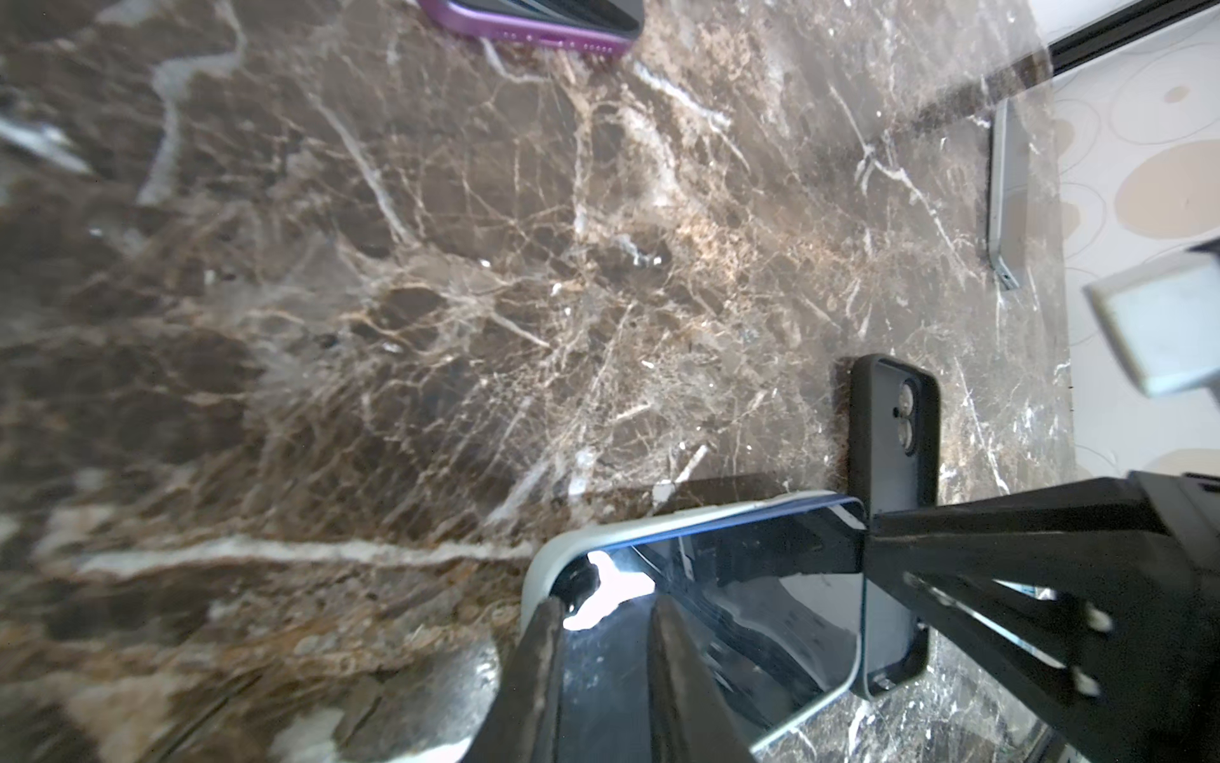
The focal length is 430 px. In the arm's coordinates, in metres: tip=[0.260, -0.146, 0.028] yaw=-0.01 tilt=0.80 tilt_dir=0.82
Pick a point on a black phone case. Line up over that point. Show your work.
Black phone case: at (891, 467)
Where the gripper would land: (573, 609)
Offset right in the image ≈ 0.197 m
Offset up in the image ≈ 0.019 m
Image right, in the arm's axes = (cos(yaw), sin(yaw)) = (cos(-0.01), sin(-0.01)) = (1.000, -0.010)
Image up, in the arm's axes = (-sin(yaw), cos(yaw)) = (0.010, 1.000)
Move = offset right * image right + offset up * image up = 0.197 * (1.000, -0.010) + 0.019 * (0.010, 1.000) = (0.197, 0.017) m
Goal = tip + move = (0.260, -0.146) + (0.197, 0.017) = (0.457, -0.129) m
Distance to move = sqrt(0.197^2 + 0.017^2) = 0.198 m
Lined up before moving (within 0.02 m)? 0.198 >= 0.02, so no
